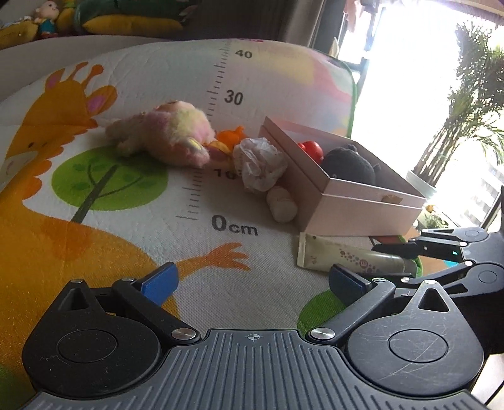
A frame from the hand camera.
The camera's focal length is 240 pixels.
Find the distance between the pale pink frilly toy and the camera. About 0.235 metres
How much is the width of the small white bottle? About 0.026 metres
